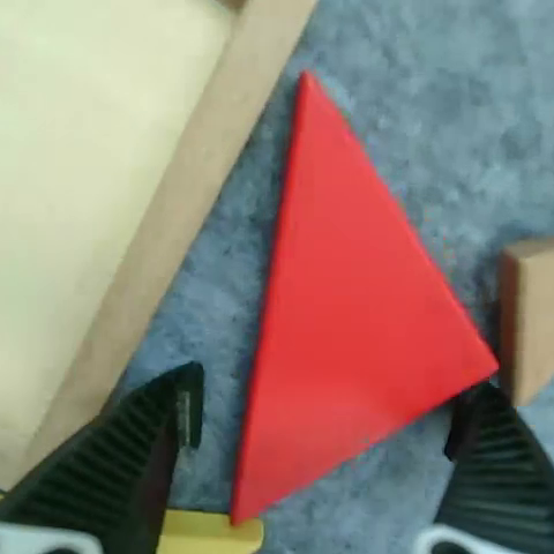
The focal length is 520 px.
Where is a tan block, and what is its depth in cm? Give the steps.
Location: (545, 313)
Endpoints: (544, 238), (544, 384)
Span in the image = 384 - 238 = 146 px
Actual span ≈ 2.9 cm
Depth = focal length × actual span / span in the image = 520 × 2.9 / 146 = 10.3 cm
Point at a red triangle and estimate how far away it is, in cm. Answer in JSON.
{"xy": [349, 313], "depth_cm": 10.1}
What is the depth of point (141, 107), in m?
0.094
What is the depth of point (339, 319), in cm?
10.1
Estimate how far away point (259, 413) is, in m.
0.108
